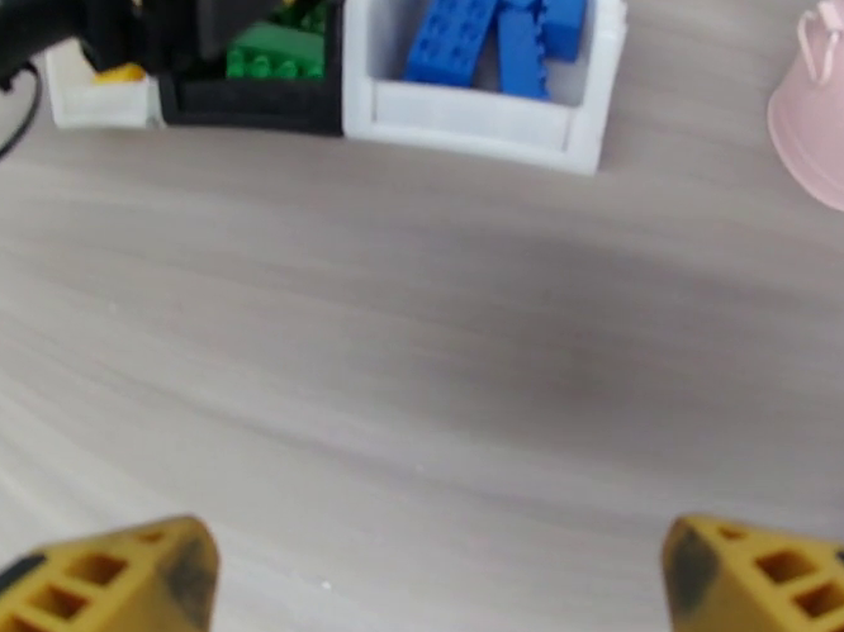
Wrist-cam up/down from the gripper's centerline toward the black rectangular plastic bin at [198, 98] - up
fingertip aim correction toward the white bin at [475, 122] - 1 centimeter to the right, 5 centimeters up
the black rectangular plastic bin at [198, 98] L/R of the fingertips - left
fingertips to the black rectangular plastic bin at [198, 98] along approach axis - 22 centimeters
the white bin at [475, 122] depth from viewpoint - 23 centimeters
